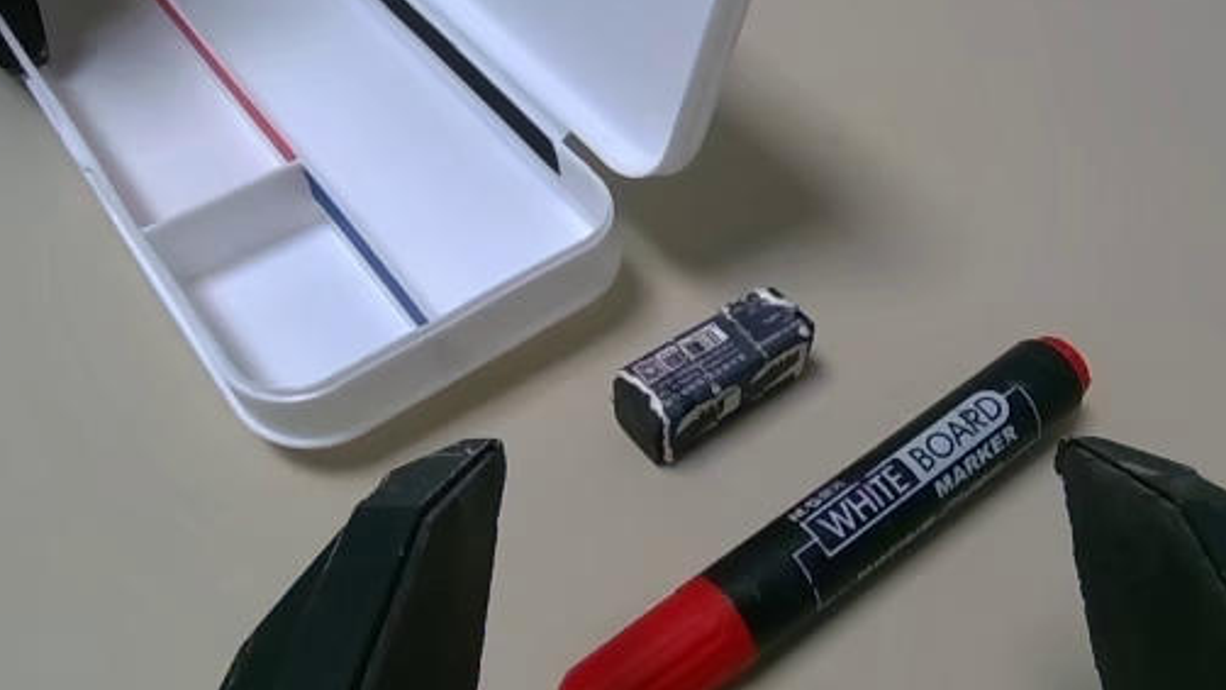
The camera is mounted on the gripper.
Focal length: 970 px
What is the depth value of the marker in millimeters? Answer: 169
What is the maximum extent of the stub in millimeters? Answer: 45
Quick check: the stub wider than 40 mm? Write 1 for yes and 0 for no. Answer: 0
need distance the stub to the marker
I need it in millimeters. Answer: 42
